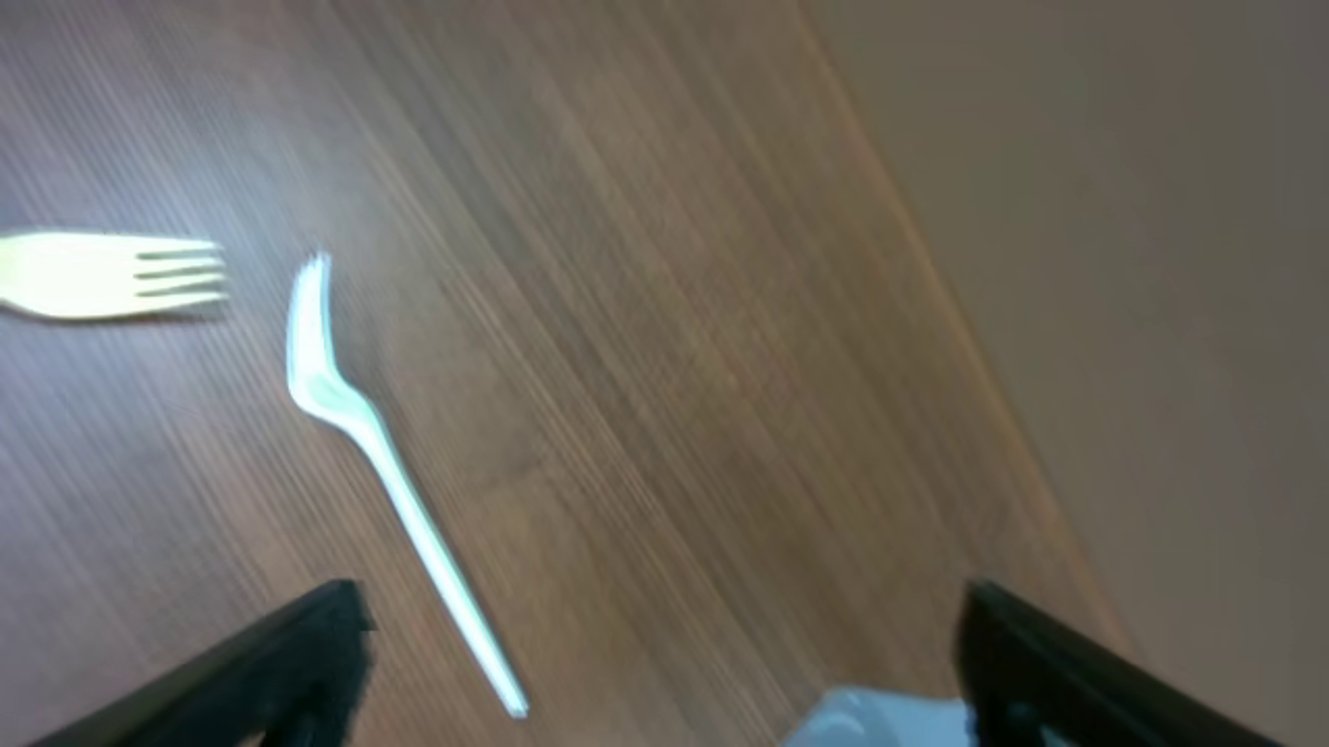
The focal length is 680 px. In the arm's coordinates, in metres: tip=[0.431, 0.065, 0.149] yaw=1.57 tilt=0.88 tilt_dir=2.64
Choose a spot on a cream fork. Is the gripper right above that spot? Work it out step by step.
Cream fork: at (115, 274)
Where the gripper would land: (423, 589)
Error right in the image ≈ -0.100 m
Error up in the image ≈ 0.091 m
Image right, in the arm's axes = (cos(yaw), sin(yaw)) = (cos(1.57), sin(1.57)) = (0.001, 1.000)
Image up, in the arm's axes = (-sin(yaw), cos(yaw)) = (-1.000, 0.001)
Move = error right × image right + error up × image up = -0.100 × (0.001, 1.000) + 0.091 × (-1.000, 0.001) = (-0.091, -0.100) m
Goal = tip + move = (0.431, 0.065) + (-0.091, -0.100) = (0.340, -0.035) m
Distance to move = √((-0.091)² + (-0.100)²) = 0.135 m
Lined up (within 0.02 m)? 0.135 ≥ 0.02, so no
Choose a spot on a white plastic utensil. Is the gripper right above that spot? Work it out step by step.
White plastic utensil: at (403, 501)
Where the gripper would land: (423, 589)
Error right in the image ≈ -0.009 m
Error up in the image ≈ 0.029 m
Image right, in the arm's axes = (cos(yaw), sin(yaw)) = (cos(1.57), sin(1.57)) = (0.001, 1.000)
Image up, in the arm's axes = (-sin(yaw), cos(yaw)) = (-1.000, 0.001)
Move = error right × image right + error up × image up = -0.009 × (0.001, 1.000) + 0.029 × (-1.000, 0.001) = (-0.029, -0.009) m
Goal = tip + move = (0.431, 0.065) + (-0.029, -0.009) = (0.402, 0.056) m
Distance to move = √((-0.029)² + (-0.009)²) = 0.030 m
Lined up (within 0.02 m)? 0.030 ≥ 0.02, so no
